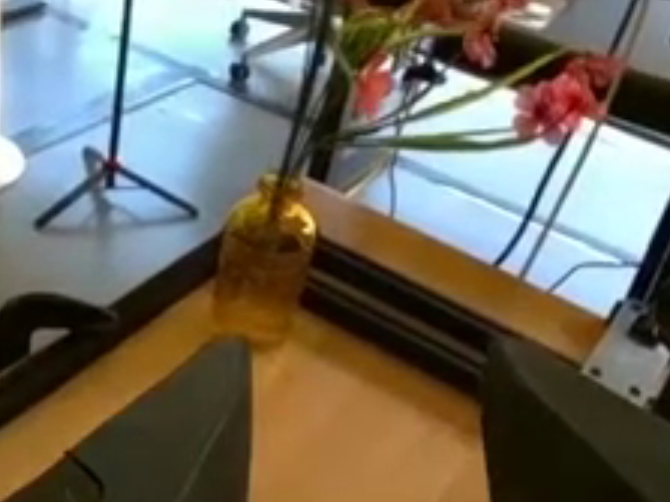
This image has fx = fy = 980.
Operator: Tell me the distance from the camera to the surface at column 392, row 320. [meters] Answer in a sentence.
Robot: The distance between the lens and the surface at column 392, row 320 is 0.76m.
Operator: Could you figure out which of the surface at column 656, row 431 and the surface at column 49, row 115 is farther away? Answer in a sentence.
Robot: Of the surface at column 656, row 431 and the surface at column 49, row 115, the more distant from the viewpoint is the surface at column 49, row 115.
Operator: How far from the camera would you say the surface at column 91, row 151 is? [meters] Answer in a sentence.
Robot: The camera's distance to the surface at column 91, row 151 comes out to 2.50m.
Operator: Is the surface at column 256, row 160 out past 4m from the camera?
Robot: No
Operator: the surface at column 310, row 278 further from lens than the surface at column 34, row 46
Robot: No
